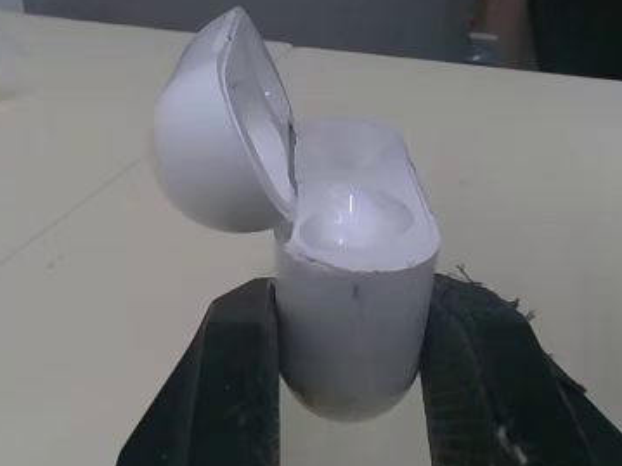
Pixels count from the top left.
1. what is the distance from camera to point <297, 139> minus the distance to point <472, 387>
~0.025 meters
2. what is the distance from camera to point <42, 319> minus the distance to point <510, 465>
~0.211 meters
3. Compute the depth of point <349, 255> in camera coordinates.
~0.078 meters
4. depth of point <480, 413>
~0.068 meters
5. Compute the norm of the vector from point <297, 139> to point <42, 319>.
~0.212 meters
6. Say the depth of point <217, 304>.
~0.084 meters
